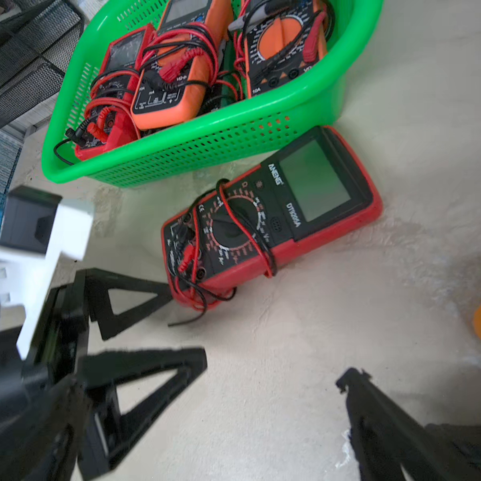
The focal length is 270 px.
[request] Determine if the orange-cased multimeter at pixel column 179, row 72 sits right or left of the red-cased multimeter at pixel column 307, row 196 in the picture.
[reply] Left.
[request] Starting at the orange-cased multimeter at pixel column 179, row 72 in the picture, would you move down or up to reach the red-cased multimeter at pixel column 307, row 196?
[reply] Down.
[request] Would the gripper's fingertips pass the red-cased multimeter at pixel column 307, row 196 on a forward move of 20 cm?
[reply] Yes.
